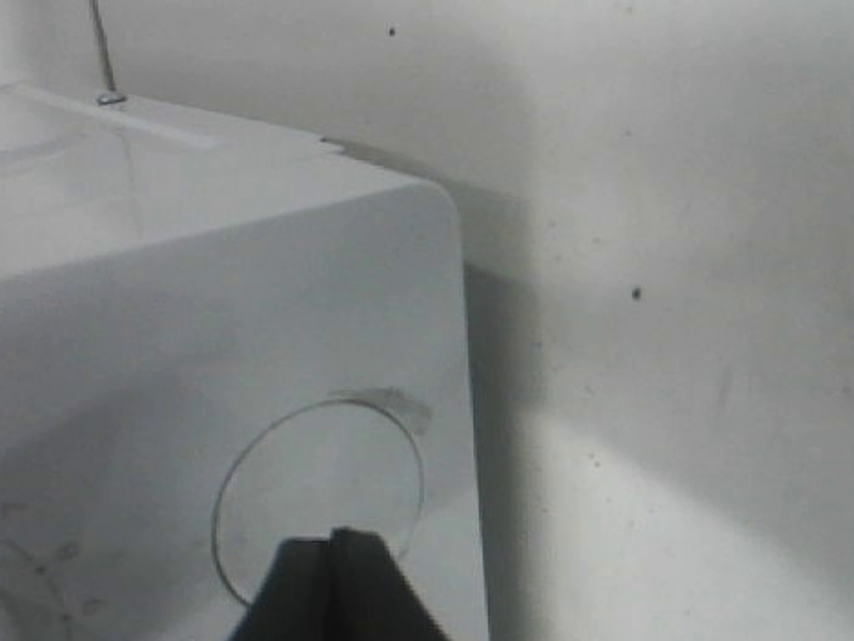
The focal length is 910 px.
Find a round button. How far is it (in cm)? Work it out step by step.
Position in the image: (332, 465)
Endpoints: (213, 524), (420, 460)
Size in pixels = sqrt((420 - 213)^2 + (524 - 460)^2) = 217 px
Real size: about 3.4 cm
Depth = focal length * real size / size in pixels = 910 * 3.4 / 217 = 14.3 cm
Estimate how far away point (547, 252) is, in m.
0.146
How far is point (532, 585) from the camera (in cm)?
17.6
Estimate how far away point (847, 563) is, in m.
0.111
